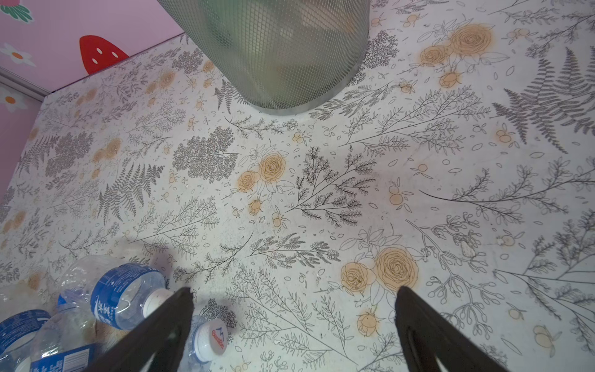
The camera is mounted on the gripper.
Find the left/right offset of the white cap near column 209, row 341 relative to the tips of the gripper. (in centimeters) Format: JSON Use signs: + is right.
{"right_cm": -8.4}
If I want the jaws centered on the white cap near column 209, row 341 vertically in the wrist view, how far up or down do I go in centimeters? Format: JSON Count up as positive.
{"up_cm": -13.5}
How far are the tips of the gripper jaws from the blue label near column 114, row 282 in centimeters? Format: JSON
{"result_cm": 26.1}
